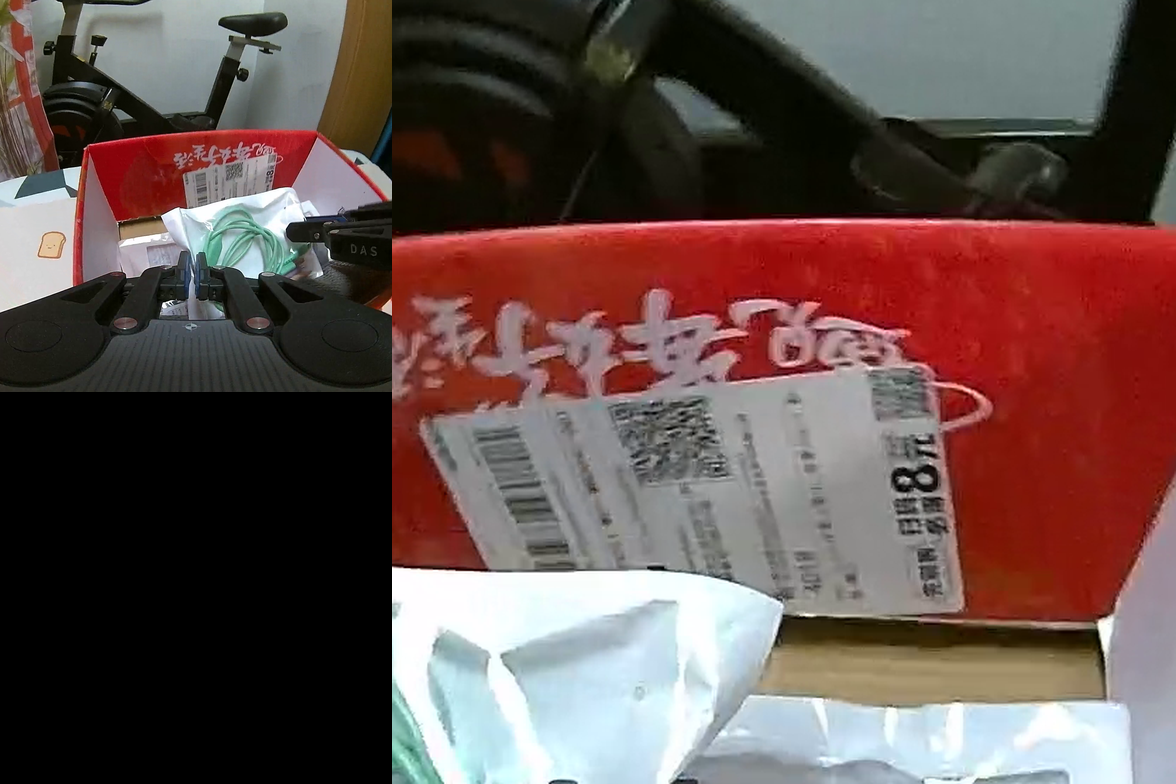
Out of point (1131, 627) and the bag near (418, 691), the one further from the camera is point (1131, 627).
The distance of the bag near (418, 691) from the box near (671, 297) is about 10.2 centimeters.
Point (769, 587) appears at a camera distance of 27.2 centimeters.
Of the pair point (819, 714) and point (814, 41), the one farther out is point (814, 41).
